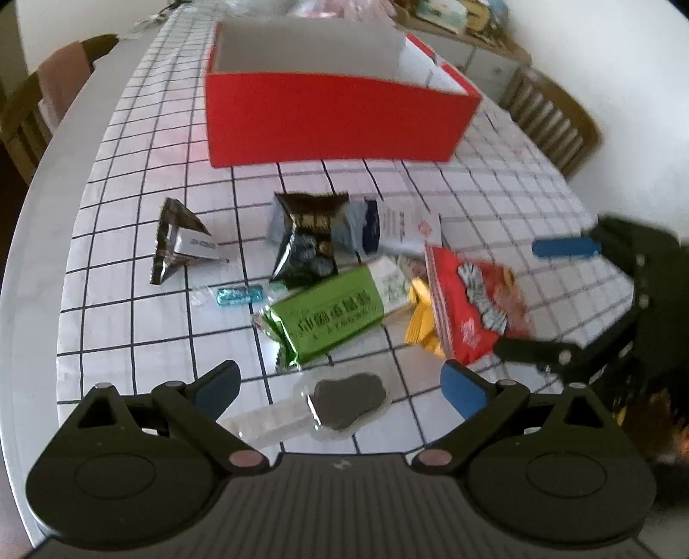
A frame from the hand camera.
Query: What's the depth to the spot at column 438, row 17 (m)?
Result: I'd estimate 0.756 meters.
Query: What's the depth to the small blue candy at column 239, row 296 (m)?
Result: I'd estimate 0.224 meters.
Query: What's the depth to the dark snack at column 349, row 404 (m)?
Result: I'd estimate 0.207 meters.
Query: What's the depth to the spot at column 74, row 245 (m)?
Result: I'd estimate 0.221 meters.
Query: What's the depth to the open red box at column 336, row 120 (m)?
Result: I'd estimate 0.276 meters.
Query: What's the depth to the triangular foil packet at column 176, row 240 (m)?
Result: I'd estimate 0.207 meters.
